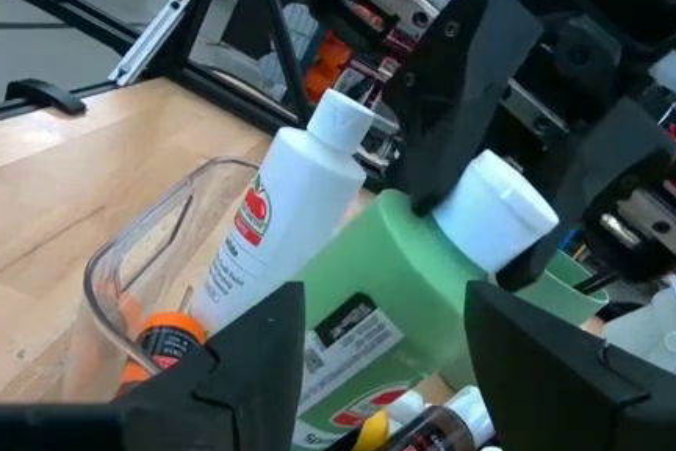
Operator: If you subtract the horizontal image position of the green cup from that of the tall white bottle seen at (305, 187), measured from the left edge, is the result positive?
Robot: No.
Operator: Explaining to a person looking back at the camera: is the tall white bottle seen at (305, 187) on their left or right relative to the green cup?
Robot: Right.
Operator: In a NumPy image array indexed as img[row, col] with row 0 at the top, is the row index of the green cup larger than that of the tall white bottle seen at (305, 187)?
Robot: Yes.
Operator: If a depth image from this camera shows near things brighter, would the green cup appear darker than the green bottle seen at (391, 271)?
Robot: Yes.
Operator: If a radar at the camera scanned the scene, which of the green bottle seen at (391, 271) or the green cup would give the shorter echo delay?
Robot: The green bottle.
